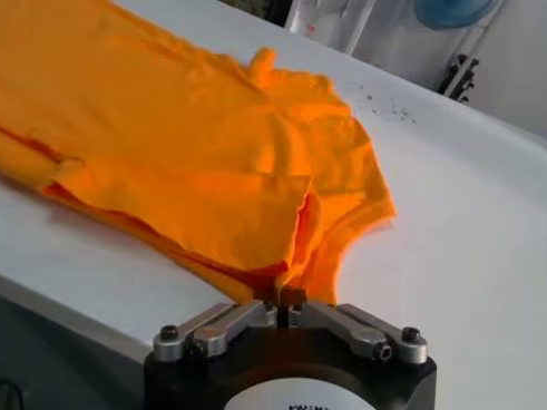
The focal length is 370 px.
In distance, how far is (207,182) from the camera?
266 millimetres

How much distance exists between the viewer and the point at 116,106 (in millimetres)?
311

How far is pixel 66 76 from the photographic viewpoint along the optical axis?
323mm

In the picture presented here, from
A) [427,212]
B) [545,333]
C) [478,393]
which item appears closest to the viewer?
[478,393]

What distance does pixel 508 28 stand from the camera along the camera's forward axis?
5.410ft

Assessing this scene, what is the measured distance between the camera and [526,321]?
11.18 inches

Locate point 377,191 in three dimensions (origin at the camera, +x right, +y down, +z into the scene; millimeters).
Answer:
(91, -12, 325)

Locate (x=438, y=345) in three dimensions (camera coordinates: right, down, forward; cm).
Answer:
(10.7, 9.2, 23.9)

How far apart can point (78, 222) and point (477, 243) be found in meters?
0.332

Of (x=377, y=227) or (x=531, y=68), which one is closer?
(x=377, y=227)

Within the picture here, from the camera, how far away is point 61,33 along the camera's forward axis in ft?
1.215

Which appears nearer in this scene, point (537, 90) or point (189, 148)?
point (189, 148)

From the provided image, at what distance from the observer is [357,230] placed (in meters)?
0.284

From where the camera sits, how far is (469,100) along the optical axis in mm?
1872

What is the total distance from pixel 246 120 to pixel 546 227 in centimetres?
34.4

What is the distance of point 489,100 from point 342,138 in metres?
1.836

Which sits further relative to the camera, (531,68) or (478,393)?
(531,68)

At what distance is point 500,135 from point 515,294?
367 millimetres

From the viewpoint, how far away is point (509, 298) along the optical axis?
29.8 centimetres

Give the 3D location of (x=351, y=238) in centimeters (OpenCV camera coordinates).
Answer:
(5.8, 2.6, 27.7)

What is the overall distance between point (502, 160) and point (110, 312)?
524mm

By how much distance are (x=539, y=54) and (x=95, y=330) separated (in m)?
2.113

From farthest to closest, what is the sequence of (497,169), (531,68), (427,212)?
(531,68)
(497,169)
(427,212)
